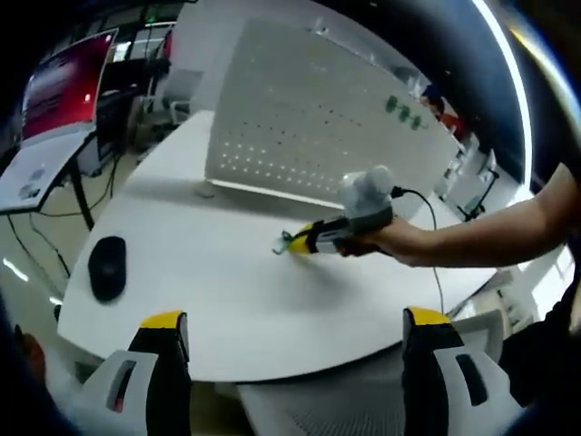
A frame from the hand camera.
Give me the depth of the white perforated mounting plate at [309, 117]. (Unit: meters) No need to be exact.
0.35 m
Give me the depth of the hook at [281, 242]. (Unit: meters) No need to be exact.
0.35 m
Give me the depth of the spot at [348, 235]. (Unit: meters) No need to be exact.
0.26 m
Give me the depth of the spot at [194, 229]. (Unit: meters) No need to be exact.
0.30 m
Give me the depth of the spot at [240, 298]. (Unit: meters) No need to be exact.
0.24 m
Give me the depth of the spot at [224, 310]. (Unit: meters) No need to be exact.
0.22 m
